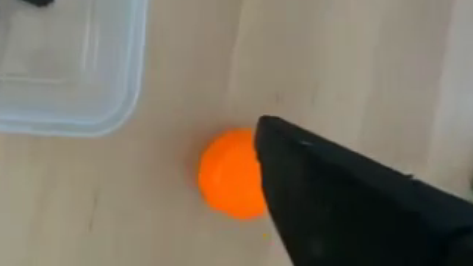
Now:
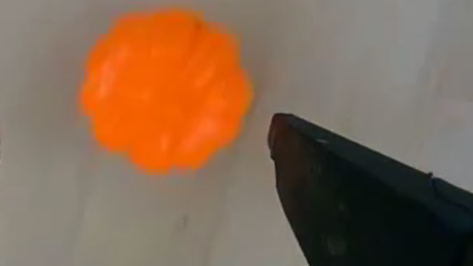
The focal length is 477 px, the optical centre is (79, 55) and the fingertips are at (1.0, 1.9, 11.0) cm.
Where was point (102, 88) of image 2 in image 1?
[216, 176]
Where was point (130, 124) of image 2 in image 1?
[234, 194]
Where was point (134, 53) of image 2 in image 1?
[233, 156]
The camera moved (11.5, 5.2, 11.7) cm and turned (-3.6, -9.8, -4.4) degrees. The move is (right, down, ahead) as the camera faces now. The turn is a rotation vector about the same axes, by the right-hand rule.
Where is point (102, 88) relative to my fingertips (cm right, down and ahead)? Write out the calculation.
Match in image 1: (216, 176)
Lens distortion: small
Without the rotation = (216, 176) rotated by (3.6, 9.8, 4.4) degrees = (298, 165)
Shift in x = 298 - 102 = 196 px
Pixels from centre = 298 - 79 = 219 px
Depth = (focal length * move right - pixels from centre * move ahead) / shift = (477 * 11.5 - 219 * 11.7) / 196 = (5485.5 - 2562.3) / 196 = 2923.2 / 196 = 14.9 cm
Right of the camera = (x - centre x) * depth / focal length = (102 - 79) * 14.9 / 477 = 0.7 cm
Down from the camera = (y - centre y) * depth / focal length = (88 - 55) * 14.9 / 477 = 1.0 cm
From the fingertips = (right, down, depth) - fingertips = (0.7, 1.0, 14.9) - (1.0, 1.9, 11.0) = (-0.3, -0.9, 3.9) cm
If I closed now, would that point be between the fingertips? no
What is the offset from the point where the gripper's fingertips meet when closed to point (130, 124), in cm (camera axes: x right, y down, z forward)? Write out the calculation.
Match in image 1: (234, 194)
Lens distortion: small
Without the rotation = (234, 194) rotated by (3.6, 9.8, 4.4) degrees = (316, 186)
Shift in x = 316 - 130 = 186 px
Pixels from centre = 316 - 79 = 237 px
Depth = (focal length * move right - pixels from centre * move ahead) / shift = (477 * 11.5 - 237 * 11.7) / 186 = (5485.5 - 2772.9) / 186 = 2712.6 / 186 = 14.6 cm
Right of the camera = (x - centre x) * depth / focal length = (130 - 79) * 14.6 / 477 = 1.6 cm
Down from the camera = (y - centre y) * depth / focal length = (124 - 55) * 14.6 / 477 = 2.1 cm
From the fingertips = (right, down, depth) - fingertips = (1.6, 2.1, 14.6) - (1.0, 1.9, 11.0) = (0.6, 0.2, 3.6) cm
If I closed now, would that point be between the fingertips? no
